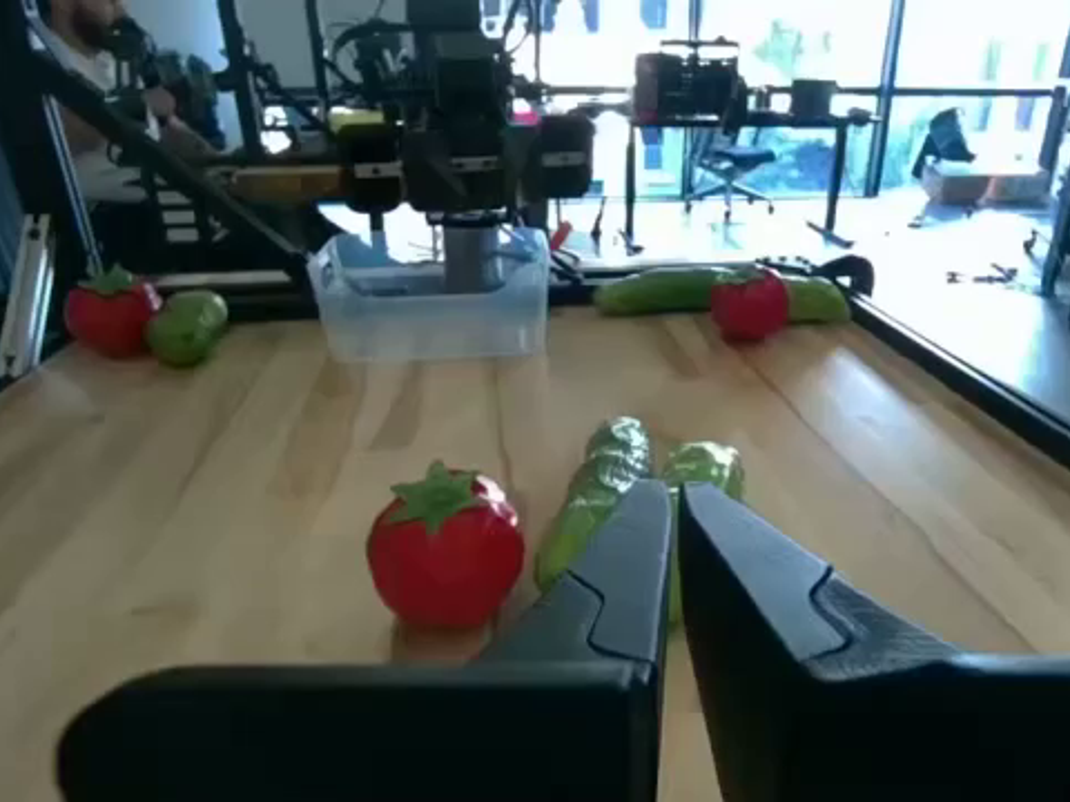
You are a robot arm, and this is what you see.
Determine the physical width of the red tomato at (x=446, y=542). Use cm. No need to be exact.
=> 6 centimetres
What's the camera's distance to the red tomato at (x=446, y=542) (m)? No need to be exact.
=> 0.30 metres
